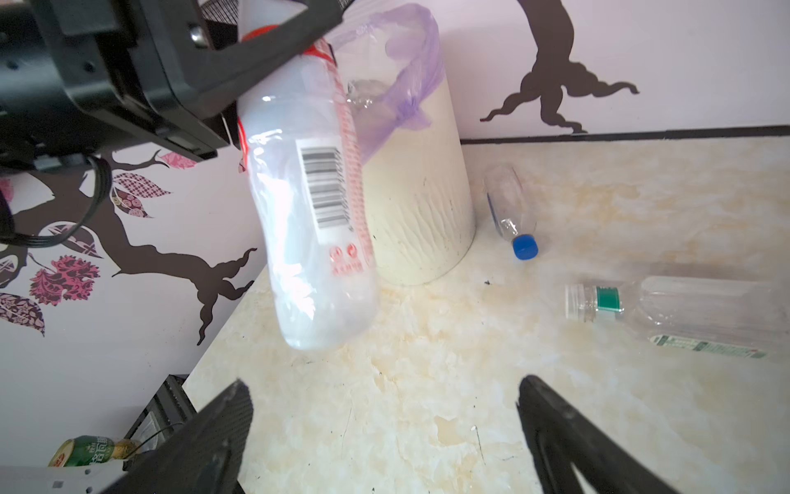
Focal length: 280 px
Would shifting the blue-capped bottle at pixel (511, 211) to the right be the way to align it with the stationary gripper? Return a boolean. False
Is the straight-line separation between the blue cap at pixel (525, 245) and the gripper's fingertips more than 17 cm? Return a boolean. True
